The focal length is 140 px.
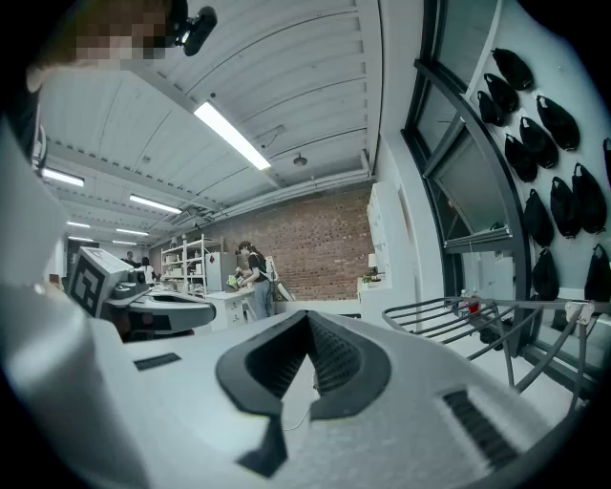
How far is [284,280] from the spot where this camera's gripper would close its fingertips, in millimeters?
2944

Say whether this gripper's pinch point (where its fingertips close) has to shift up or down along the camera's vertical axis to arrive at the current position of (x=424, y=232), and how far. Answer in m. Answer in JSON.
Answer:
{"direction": "up", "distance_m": 0.139}

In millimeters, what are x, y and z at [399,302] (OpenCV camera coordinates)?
(928, 634, 1292)

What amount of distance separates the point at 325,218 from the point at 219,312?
2399mm

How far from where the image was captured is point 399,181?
1431mm

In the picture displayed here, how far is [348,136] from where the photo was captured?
186.8 cm

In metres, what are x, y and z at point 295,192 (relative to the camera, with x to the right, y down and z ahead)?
(-0.271, -0.942, 2.729)

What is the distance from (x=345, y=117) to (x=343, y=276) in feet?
8.146

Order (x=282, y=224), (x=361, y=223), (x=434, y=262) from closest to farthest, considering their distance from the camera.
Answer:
(x=434, y=262) → (x=361, y=223) → (x=282, y=224)

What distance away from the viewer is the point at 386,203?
1.437m

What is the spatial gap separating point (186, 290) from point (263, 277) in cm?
258.1

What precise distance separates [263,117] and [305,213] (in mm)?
1830

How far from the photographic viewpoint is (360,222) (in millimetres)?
2557

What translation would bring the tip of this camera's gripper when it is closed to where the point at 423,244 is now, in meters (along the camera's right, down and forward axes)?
(1.172, -0.011, 1.157)

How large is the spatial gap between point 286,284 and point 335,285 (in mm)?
993

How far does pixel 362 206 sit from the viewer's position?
2570mm

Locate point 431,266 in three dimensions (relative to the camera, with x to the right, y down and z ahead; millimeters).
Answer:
(1250, 267, 1212)

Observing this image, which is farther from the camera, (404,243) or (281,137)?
(281,137)

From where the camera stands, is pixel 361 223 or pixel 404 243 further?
pixel 361 223

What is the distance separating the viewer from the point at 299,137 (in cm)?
182.0

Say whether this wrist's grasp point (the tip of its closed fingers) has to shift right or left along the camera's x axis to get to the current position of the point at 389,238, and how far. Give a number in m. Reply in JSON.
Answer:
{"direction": "right", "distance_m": 0.834}

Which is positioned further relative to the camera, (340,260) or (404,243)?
(340,260)

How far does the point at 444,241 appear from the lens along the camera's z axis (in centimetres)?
113.5

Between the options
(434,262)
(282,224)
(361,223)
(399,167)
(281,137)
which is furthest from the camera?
(282,224)

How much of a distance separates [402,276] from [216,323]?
2535 mm

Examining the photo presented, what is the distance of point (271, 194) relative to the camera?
8.891 feet

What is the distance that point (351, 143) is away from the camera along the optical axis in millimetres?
2035
